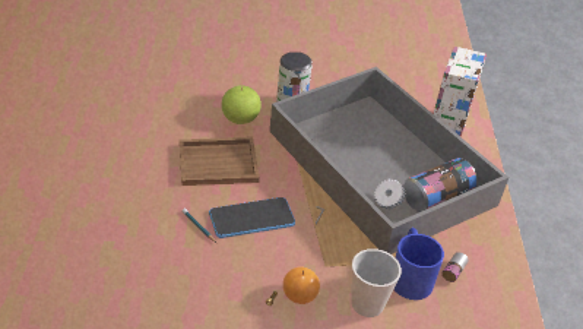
Looking through the camera, the box at <459, 88> is about 1.56 m away.
Comparing pixel <398, 158> and the mug at <421, 255>, the smaller distance from the camera belongs to the mug at <421, 255>.
From the lens, the cup at <374, 272> is about 1.33 m away.
In the depth comparison of pixel <320, 12> and pixel <516, 323>, the closer one is pixel <516, 323>.
The straight-line distance between pixel <373, 212> and the mug at <421, 255> is 0.11 m.
The range from the camera to the gear at <389, 199> is 1.49 m.
